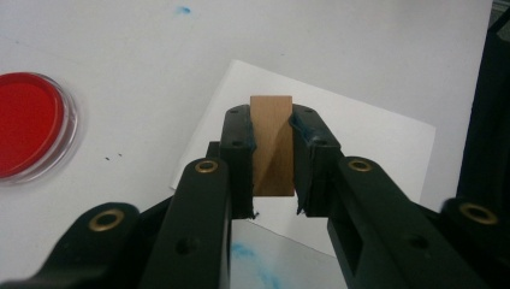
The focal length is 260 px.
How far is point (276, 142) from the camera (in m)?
0.10
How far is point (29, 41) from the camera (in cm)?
21.0
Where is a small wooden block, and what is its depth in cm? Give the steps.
Location: (272, 145)
Edge pixels: (271, 95), (273, 195)
Apparent size = √((273 - 271)² + (195 - 95)²) = 100 px
True size ≈ 3.9 cm
Distance = focal length × true size / apparent size = 260 × 3.9 / 100 = 10.1 cm
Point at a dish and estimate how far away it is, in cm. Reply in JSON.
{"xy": [28, 123], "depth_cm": 17.5}
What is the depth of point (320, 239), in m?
0.16
